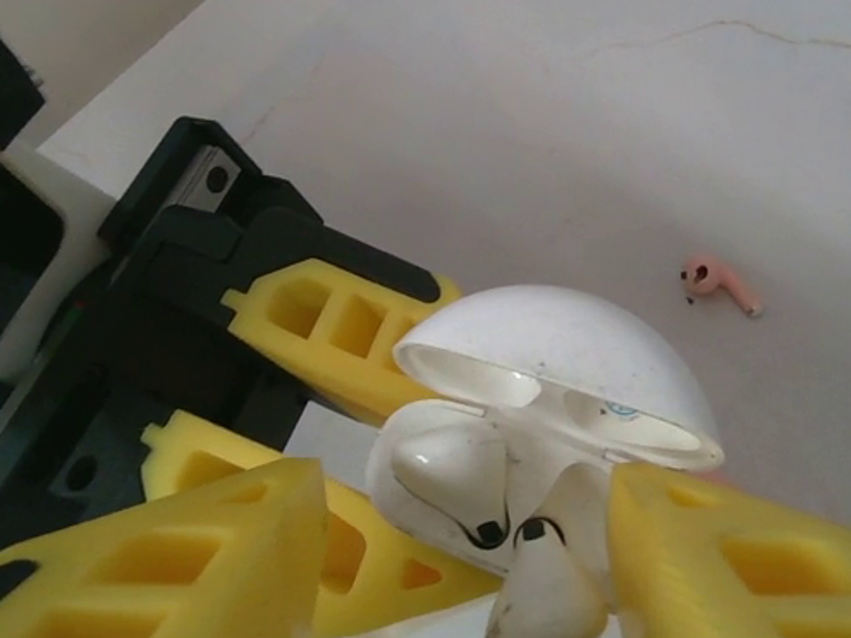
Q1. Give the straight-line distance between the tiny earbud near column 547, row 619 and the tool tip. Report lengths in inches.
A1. 0.7in.

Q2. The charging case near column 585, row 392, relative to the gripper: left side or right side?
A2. Right.

